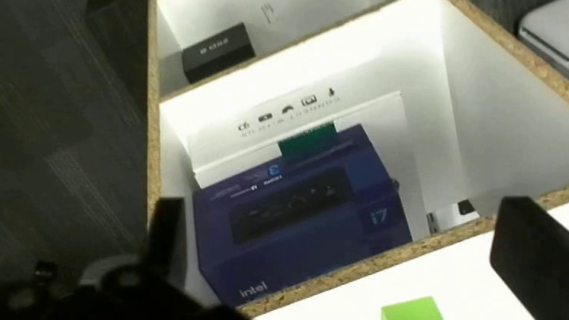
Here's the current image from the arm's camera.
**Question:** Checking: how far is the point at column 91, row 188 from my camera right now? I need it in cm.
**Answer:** about 133.2 cm

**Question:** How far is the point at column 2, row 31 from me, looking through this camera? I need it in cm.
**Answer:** about 113.7 cm

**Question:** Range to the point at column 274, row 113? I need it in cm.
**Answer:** about 60.9 cm

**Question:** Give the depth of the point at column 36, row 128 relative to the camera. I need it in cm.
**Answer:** about 124.5 cm

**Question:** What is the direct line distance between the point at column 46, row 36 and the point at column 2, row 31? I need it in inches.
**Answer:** about 3.4 in

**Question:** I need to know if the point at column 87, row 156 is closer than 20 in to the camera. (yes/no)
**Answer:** no

